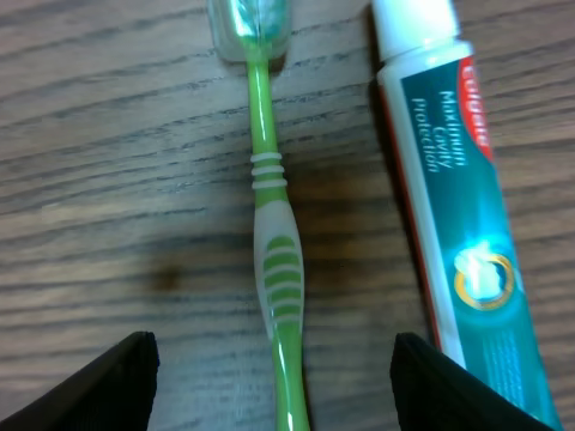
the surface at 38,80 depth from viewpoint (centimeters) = 10
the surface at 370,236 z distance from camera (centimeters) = 11
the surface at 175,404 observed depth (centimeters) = 12
